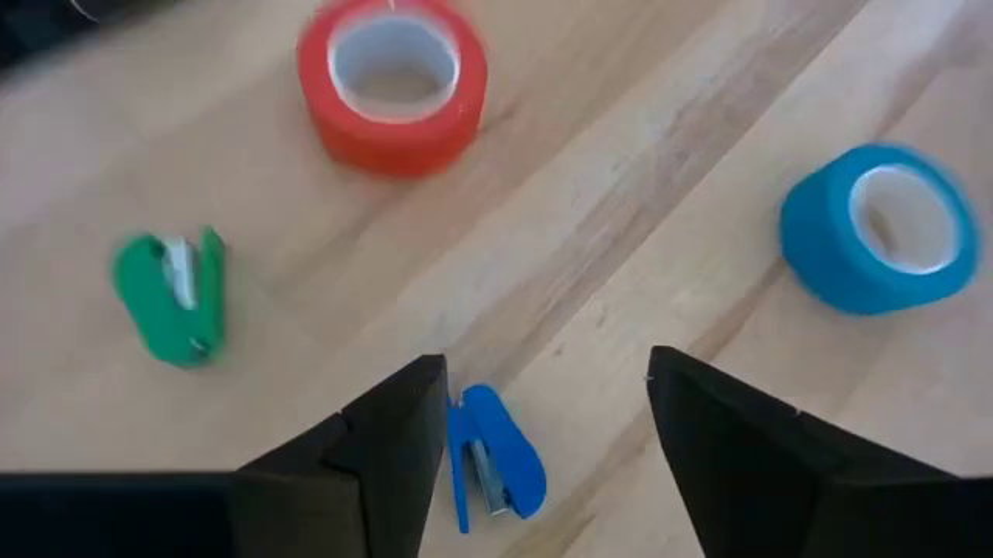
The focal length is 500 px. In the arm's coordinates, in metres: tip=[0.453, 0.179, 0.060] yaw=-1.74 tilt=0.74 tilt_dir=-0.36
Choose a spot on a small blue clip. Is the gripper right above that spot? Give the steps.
Small blue clip: pixel (484, 428)
Spot straight below the gripper: (504, 397)
Error right in the image ≈ -0.006 m
Error up in the image ≈ -0.009 m
Image right, in the arm's axes = (cos(yaw), sin(yaw)) = (cos(-1.74), sin(-1.74)) = (-0.168, -0.986)
Image up, in the arm's axes = (-sin(yaw), cos(yaw)) = (0.986, -0.168)
Move = error right × image right + error up × image up = -0.006 × (-0.168, -0.986) + (-0.009) × (0.986, -0.168) = (-0.008, 0.007) m
New position = tip + move = (0.453, 0.179) + (-0.008, 0.007) = (0.445, 0.186) m
Length of the move = √((-0.008)² + 0.007²) = 0.011 m
Lined up (within 0.02 m)? 0.011 < 0.02, so yes
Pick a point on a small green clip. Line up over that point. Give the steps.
Small green clip: pixel (180, 324)
Spot straight below the gripper: (504, 397)
Error right in the image ≈ -0.094 m
Error up in the image ≈ 0.017 m
Image right, in the arm's axes = (cos(yaw), sin(yaw)) = (cos(-1.74), sin(-1.74)) = (-0.168, -0.986)
Image up, in the arm's axes = (-sin(yaw), cos(yaw)) = (0.986, -0.168)
Move = error right × image right + error up × image up = -0.094 × (-0.168, -0.986) + 0.017 × (0.986, -0.168) = (0.033, 0.090) m
New position = tip + move = (0.453, 0.179) + (0.033, 0.090) = (0.486, 0.269) m
Length of the move = √(0.033² + 0.090²) = 0.096 m
Lined up before moving (within 0.02 m)? 0.096 ≥ 0.02, so no
